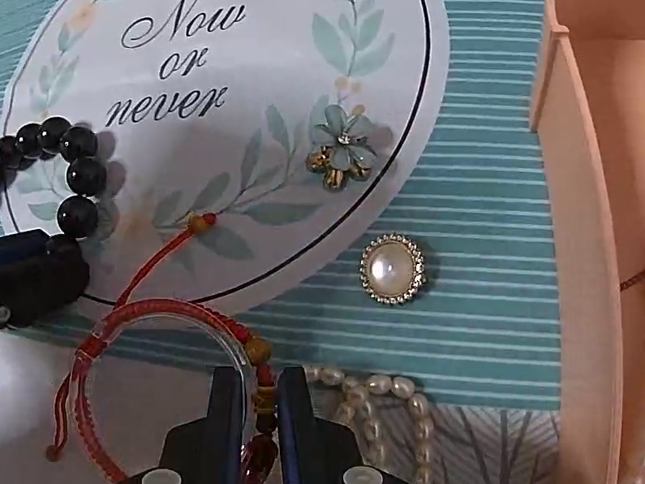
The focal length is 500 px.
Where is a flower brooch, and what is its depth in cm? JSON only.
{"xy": [343, 153], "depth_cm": 14.1}
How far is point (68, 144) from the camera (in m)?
0.175
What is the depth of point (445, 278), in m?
0.131
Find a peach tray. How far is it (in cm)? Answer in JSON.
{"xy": [618, 29], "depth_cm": 11.2}
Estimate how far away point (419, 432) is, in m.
0.124
